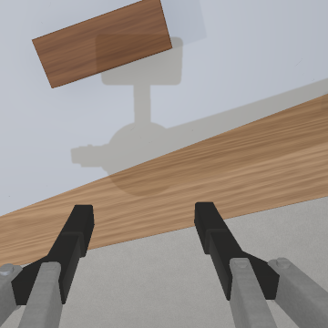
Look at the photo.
distance between pixel (59,46) and the block at (103,42)	3.5cm
pixel (164,163)–pixel (266,224) distance	107.9cm
further back: pixel (164,163) or the block at (103,42)	pixel (164,163)
pixel (59,46) distance from lens	21.6cm
pixel (123,30) z distance from camera	21.7cm
straight-line distance pixel (153,247) to pixel (66,72)	110.7cm
pixel (211,149) → pixel (123,30) length	14.0cm
camera-to-pixel (266,224) distance	123.4cm
